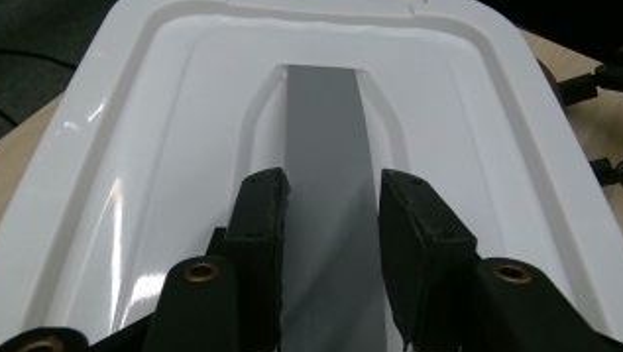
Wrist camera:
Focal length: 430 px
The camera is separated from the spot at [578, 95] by 0.363 metres.
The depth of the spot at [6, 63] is 1.211 metres.
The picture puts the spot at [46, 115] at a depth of 0.354 metres.
